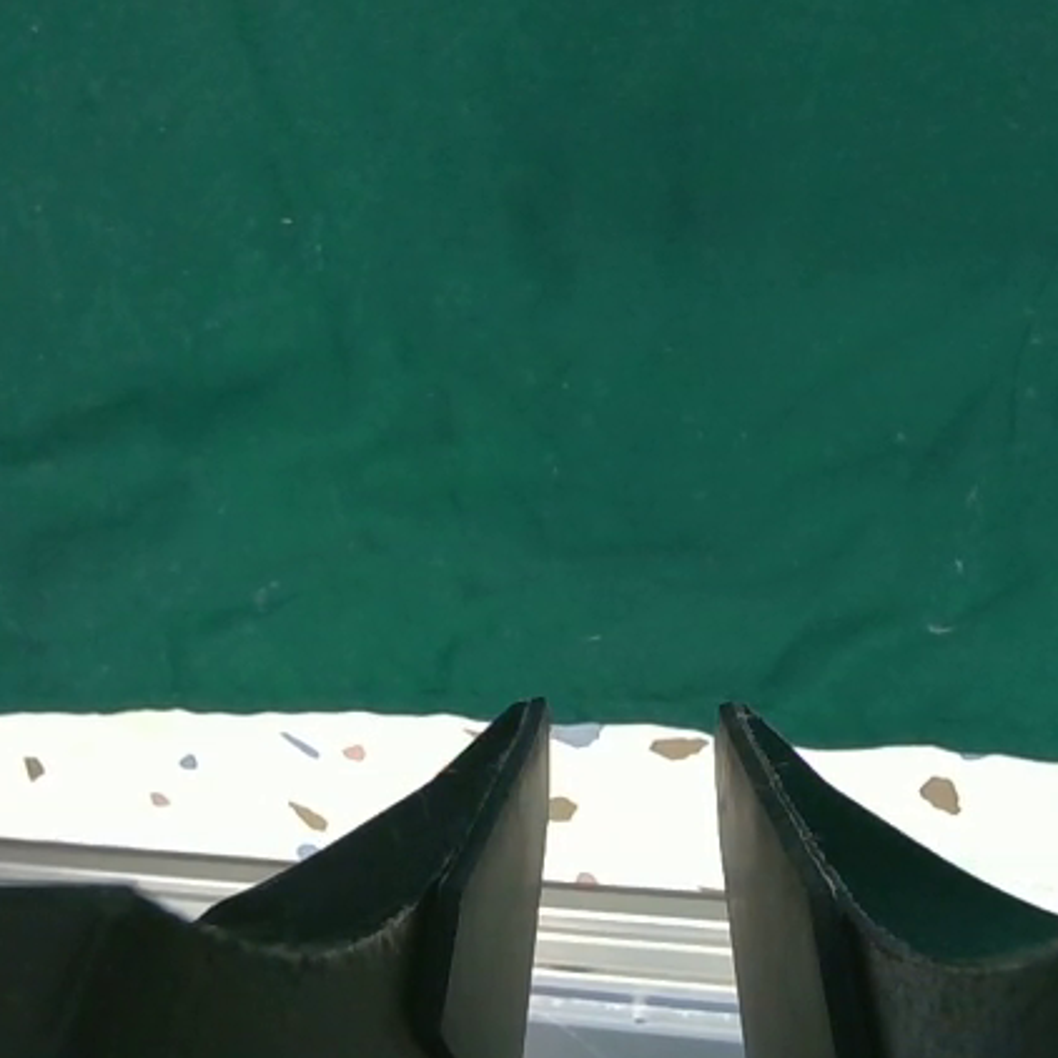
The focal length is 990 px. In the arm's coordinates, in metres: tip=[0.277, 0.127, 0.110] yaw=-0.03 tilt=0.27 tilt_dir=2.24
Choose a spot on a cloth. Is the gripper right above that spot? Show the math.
Cloth: pixel (655, 354)
Spot straight below the gripper: (708, 419)
Error right in the picture ≈ -0.012 m
Error up in the picture ≈ 0.015 m
Picture right, in the arm's axes = (cos(yaw), sin(yaw)) = (cos(-0.03), sin(-0.03)) = (1.000, -0.030)
Picture up, in the arm's axes = (-sin(yaw), cos(yaw)) = (0.030, 1.000)
Move = error right * picture right + error up * picture up = -0.012 * (1.000, -0.030) + 0.015 * (0.030, 1.000) = (-0.012, 0.015) m
New position = tip + move = (0.277, 0.127) + (-0.012, 0.015) = (0.265, 0.142) m
Distance to move = sqrt((-0.012)^2 + 0.015^2) = 0.019 m
Lined up (within 0.02 m)? 0.019 < 0.02, so yes
